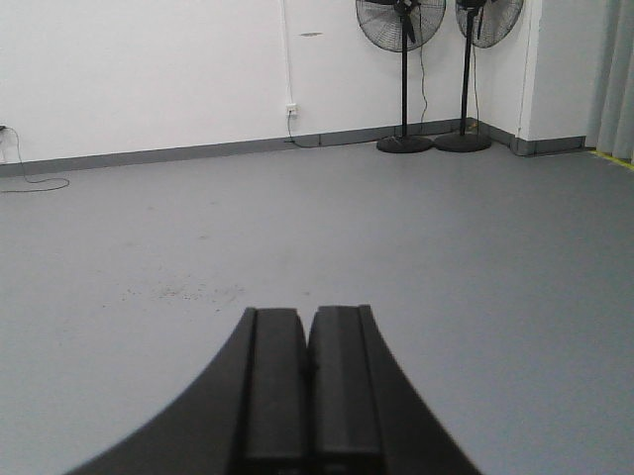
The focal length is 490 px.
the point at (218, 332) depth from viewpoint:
5.4 feet
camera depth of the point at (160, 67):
10.6 feet
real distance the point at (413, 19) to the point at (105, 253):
7.9 feet
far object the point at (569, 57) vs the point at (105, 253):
the point at (569, 57)
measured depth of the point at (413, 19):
10.6 feet
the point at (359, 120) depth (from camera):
11.8 feet
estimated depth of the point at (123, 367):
4.9 feet
